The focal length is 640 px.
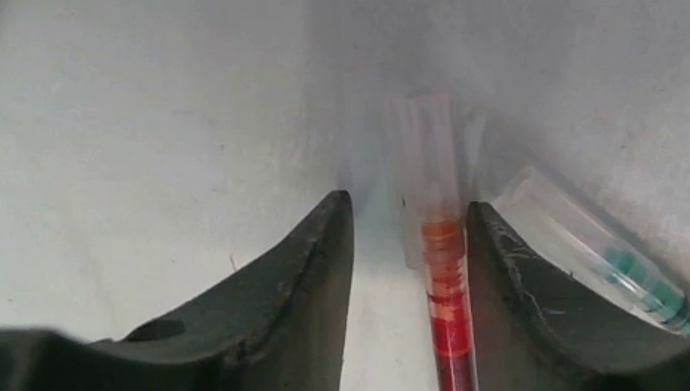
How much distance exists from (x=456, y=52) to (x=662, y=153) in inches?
2.07

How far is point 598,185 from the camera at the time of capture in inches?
5.64

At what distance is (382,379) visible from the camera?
17.5cm

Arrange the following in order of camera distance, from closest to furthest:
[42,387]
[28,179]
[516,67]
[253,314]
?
[42,387], [253,314], [516,67], [28,179]

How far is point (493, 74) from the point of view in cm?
13.7

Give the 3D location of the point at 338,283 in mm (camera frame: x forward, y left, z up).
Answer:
(127, 1, -17)

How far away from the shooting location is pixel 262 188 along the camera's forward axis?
15.7cm

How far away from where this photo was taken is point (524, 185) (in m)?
0.15

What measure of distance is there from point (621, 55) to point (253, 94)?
0.270 feet

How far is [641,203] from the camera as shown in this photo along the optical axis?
144 mm

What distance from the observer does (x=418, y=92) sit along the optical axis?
14.1cm

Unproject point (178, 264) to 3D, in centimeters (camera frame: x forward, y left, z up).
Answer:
(16.9, 4.2, -1.7)

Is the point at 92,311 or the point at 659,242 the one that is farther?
the point at 92,311

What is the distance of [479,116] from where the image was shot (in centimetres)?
14.1

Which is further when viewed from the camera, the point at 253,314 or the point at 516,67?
the point at 516,67

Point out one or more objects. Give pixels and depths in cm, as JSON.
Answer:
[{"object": "red pen", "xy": [443, 305], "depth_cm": 16.0}]

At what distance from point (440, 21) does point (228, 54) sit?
1.89 inches

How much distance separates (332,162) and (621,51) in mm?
70
